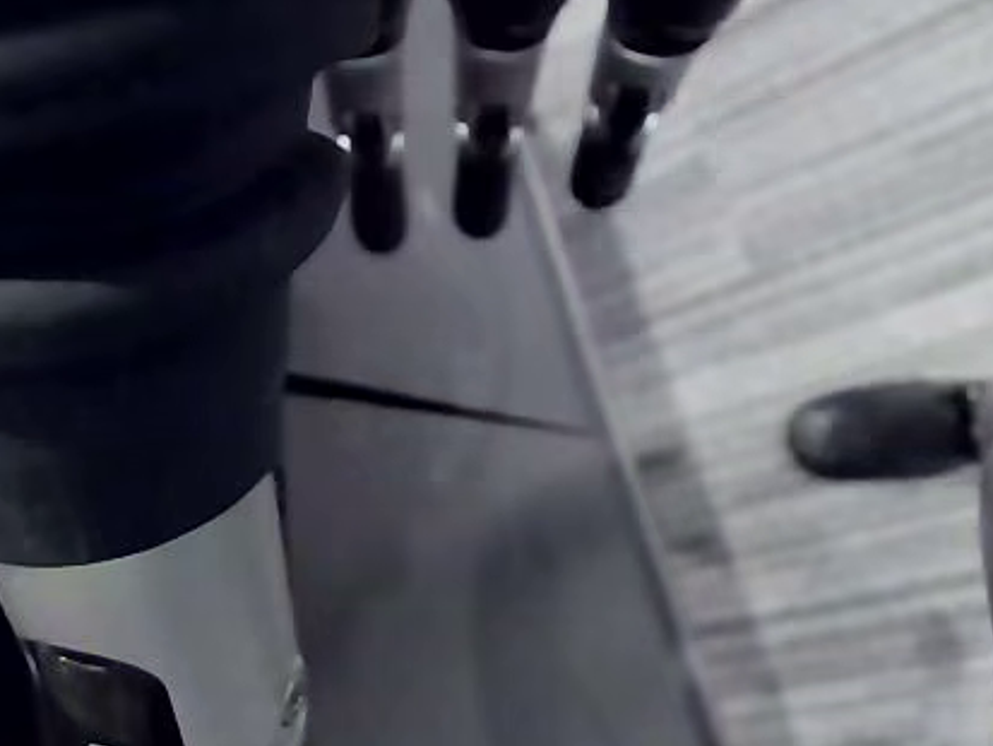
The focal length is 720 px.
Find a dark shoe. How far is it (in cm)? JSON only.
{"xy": [900, 427], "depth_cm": 51.4}
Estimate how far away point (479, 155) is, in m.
0.160
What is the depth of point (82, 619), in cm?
7.6
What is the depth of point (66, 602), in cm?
7.4
